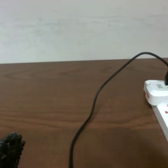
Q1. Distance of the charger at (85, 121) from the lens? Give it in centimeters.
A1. 33.9cm

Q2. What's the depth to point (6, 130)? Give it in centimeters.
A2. 34.0cm

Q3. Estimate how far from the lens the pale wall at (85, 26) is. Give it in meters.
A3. 0.562m

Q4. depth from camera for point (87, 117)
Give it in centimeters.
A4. 35.1cm

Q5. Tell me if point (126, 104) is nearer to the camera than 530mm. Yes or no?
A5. Yes

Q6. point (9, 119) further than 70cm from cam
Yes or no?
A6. No

